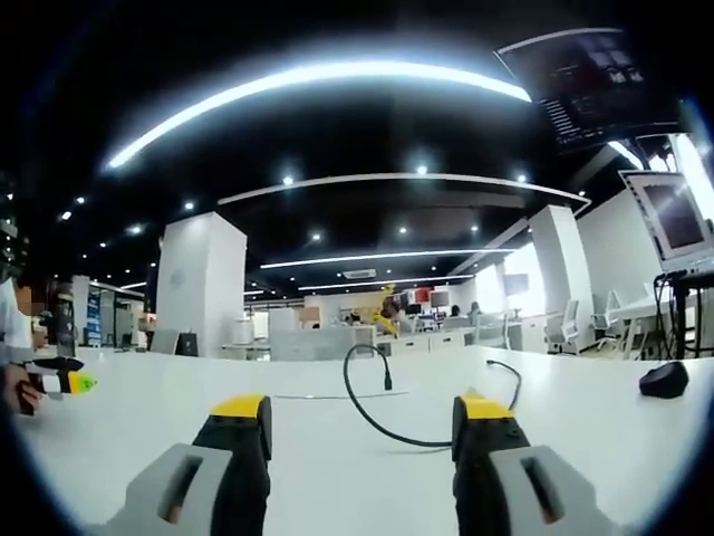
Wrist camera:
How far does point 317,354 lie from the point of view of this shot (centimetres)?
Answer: Its depth is about 113.2 centimetres.
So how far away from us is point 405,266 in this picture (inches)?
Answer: 223.6 inches from the camera.
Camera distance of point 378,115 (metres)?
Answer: I'd estimate 1.979 metres.
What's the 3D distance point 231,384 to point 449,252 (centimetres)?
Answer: Close to 553.0 centimetres.
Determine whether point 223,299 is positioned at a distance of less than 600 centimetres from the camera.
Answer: yes
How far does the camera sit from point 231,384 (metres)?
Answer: The camera is 0.544 metres from point 231,384.
